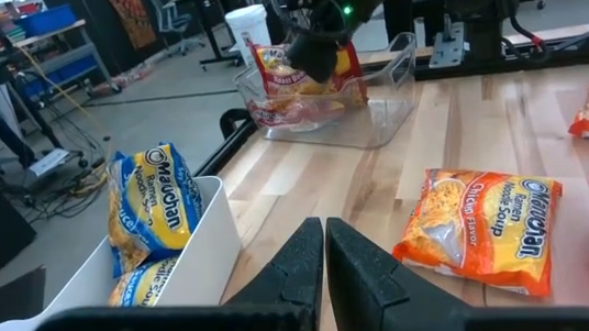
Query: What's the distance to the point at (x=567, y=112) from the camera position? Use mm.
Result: Approximately 440 mm
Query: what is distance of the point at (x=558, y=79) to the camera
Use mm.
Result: Approximately 511 mm
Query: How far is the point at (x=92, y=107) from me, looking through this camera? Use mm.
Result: Approximately 4786 mm
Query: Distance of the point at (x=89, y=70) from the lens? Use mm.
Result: Approximately 4670 mm
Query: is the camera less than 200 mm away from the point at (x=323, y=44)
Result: No
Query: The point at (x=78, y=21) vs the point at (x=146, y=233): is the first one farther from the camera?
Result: Yes
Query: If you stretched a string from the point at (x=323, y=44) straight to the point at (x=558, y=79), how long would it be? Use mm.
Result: Approximately 357 mm
